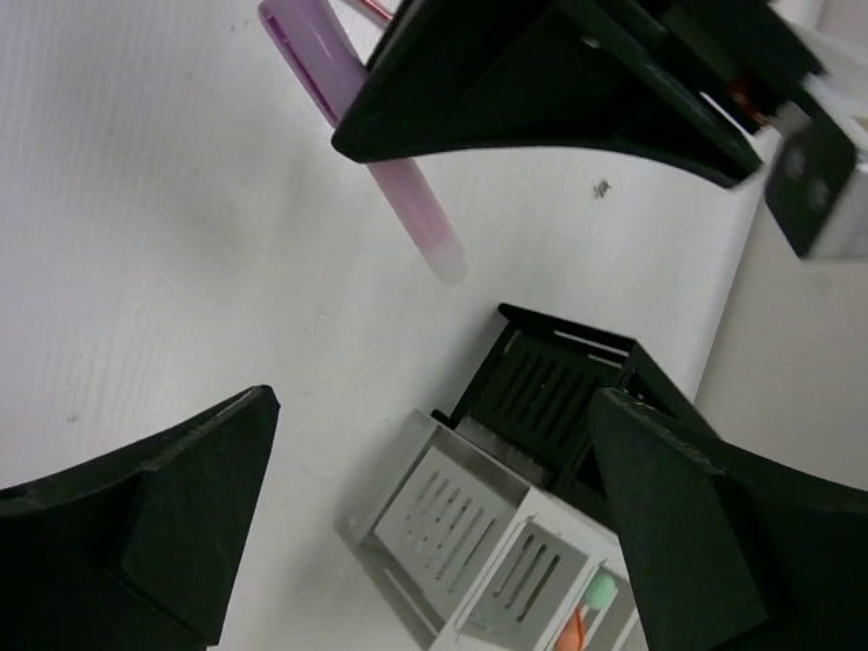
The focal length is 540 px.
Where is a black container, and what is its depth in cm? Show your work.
Location: (535, 385)
Edges: (543, 467), (629, 339)
Size in the image = sqrt((629 - 543)**2 + (467 - 339)**2) = 154 px
Actual size ~ 9.5 cm
Depth = focal length * actual size / size in the image = 540 * 9.5 / 154 = 33.3 cm
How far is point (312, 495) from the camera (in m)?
0.367
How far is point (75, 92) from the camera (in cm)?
25.1
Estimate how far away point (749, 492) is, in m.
0.073
